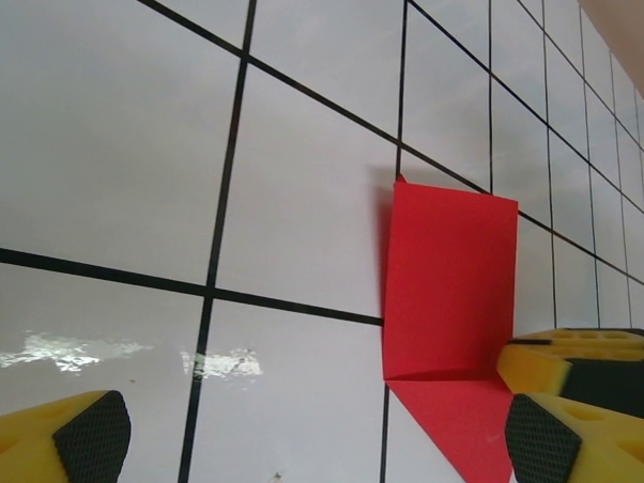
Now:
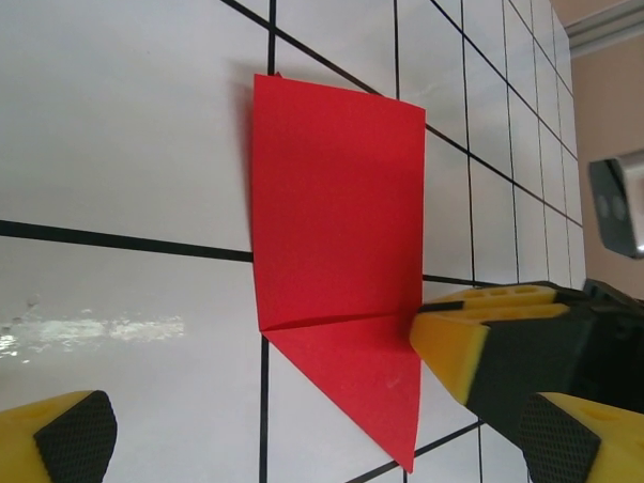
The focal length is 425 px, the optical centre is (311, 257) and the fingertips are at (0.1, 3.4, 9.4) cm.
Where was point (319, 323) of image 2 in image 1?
[428, 378]
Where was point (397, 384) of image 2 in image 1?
[495, 440]
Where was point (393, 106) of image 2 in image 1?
[493, 200]
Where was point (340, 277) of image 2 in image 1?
[445, 341]
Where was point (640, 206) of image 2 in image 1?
out of view
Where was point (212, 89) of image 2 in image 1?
[355, 190]
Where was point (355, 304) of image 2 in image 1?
[458, 361]
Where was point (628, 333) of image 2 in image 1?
out of view
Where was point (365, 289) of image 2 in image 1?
[466, 349]
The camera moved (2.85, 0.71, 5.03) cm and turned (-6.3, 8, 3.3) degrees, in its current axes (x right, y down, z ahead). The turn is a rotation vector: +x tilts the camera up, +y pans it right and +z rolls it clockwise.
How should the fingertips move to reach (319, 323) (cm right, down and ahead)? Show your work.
In image 1: (428, 378)
Lens distortion: small
Without the rotation = (428, 378) rotated by (6.3, -8, -3.3) degrees = (369, 321)
Shift in x = 369 - 319 = 50 px
Pixels from centre = 369 - 311 = 58 px
Depth = (focal length * move right - pixels from centre * move ahead) / shift = (425 * 2.85 - 58 * 5.03) / 50 = (1211.25 - 291.74) / 50 = 919.51 / 50 = 18.4 cm
Right of the camera = (x - centre x) * depth / focal length = (319 - 311) * 18.4 / 425 = 0.3 cm
Down from the camera = (y - centre y) * depth / focal length = (323 - 257) * 18.4 / 425 = 2.9 cm
From the fingertips = (right, down, depth) - fingertips = (0.3, 2.9, 18.4) - (0.1, 3.4, 9.4) = (0.2, -0.5, 9.0) cm
Would closing now pinch that exact spot? no
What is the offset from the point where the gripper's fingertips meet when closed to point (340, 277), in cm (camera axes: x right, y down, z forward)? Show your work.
In image 1: (445, 341)
Lens distortion: small
Without the rotation = (445, 341) rotated by (6.3, -8, -3.3) degrees = (384, 285)
Shift in x = 384 - 340 = 44 px
Pixels from centre = 384 - 311 = 73 px
Depth = (focal length * move right - pixels from centre * move ahead) / shift = (425 * 2.85 - 73 * 5.03) / 44 = (1211.25 - 367.19) / 44 = 844.06 / 44 = 19.2 cm
Right of the camera = (x - centre x) * depth / focal length = (340 - 311) * 19.2 / 425 = 1.3 cm
Down from the camera = (y - centre y) * depth / focal length = (277 - 257) * 19.2 / 425 = 0.9 cm
From the fingertips = (right, down, depth) - fingertips = (1.3, 0.9, 19.2) - (0.1, 3.4, 9.4) = (1.2, -2.5, 9.8) cm
Would closing now pinch that exact spot? no
